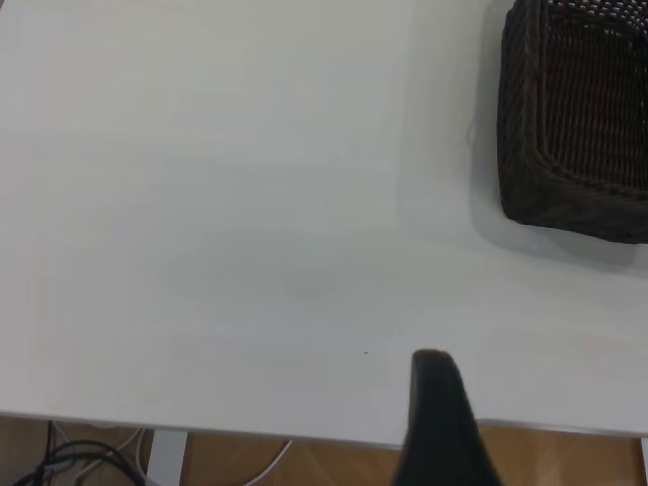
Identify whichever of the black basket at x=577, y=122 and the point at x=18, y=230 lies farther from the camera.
black basket at x=577, y=122
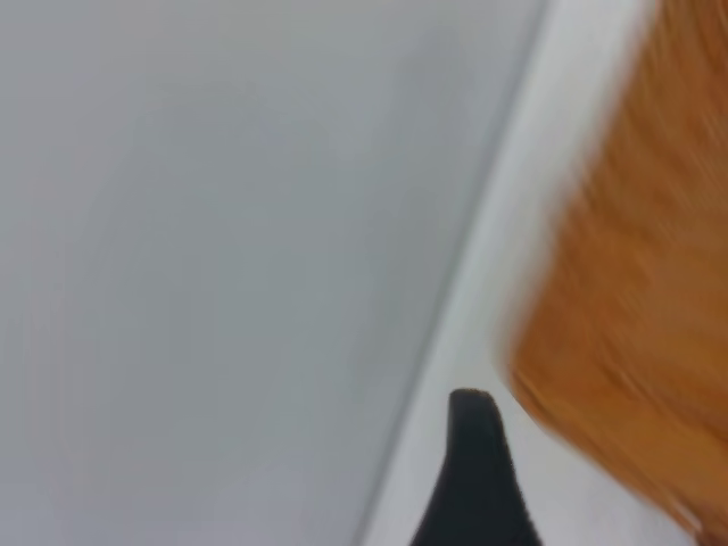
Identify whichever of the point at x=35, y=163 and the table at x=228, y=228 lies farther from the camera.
table at x=228, y=228
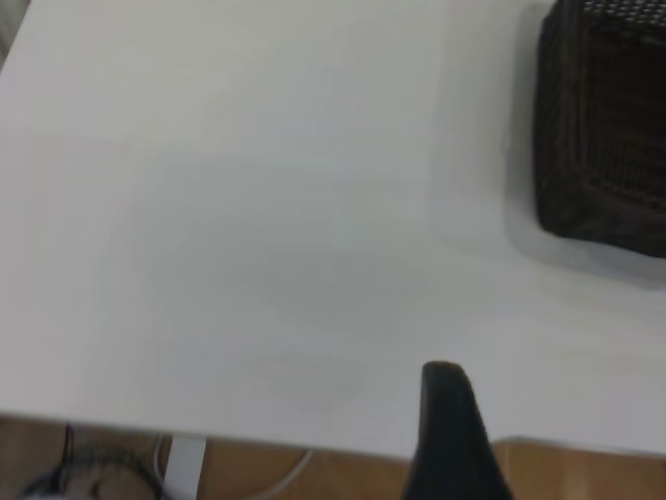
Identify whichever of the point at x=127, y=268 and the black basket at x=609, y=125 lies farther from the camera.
black basket at x=609, y=125
